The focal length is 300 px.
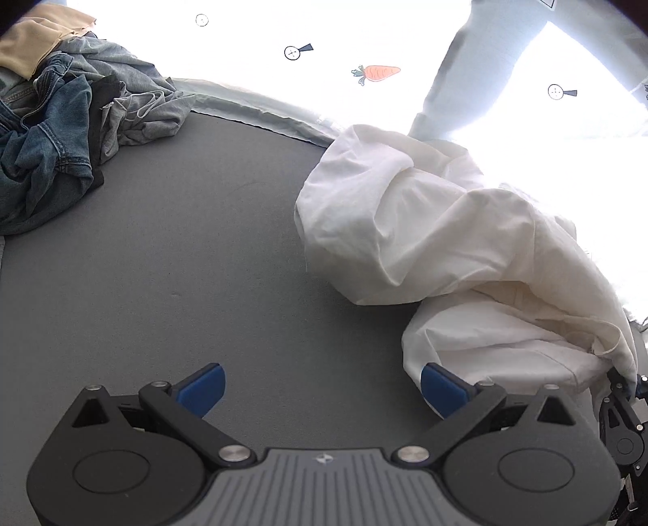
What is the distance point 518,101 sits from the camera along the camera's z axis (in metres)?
0.29

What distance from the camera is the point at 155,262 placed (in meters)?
0.27

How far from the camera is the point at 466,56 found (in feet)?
0.90

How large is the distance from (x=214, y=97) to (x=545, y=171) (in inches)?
23.27

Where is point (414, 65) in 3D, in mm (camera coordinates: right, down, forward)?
(126, -324, 319)

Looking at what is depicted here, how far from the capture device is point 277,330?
0.872 feet

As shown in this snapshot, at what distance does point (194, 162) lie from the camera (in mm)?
363

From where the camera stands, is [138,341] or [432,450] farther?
[138,341]

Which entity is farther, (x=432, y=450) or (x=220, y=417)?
(x=220, y=417)

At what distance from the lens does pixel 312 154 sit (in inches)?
16.88

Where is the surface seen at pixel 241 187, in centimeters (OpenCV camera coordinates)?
(-10.3, -13.6, 35.4)

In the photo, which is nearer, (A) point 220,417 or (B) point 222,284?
(A) point 220,417

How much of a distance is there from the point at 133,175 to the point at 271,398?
0.34 metres

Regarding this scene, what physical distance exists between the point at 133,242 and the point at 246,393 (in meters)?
0.20

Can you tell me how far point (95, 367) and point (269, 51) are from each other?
19.66 inches

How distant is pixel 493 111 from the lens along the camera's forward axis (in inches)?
12.77

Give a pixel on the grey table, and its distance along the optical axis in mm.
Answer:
(182,251), 284 mm

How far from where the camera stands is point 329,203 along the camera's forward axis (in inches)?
8.68
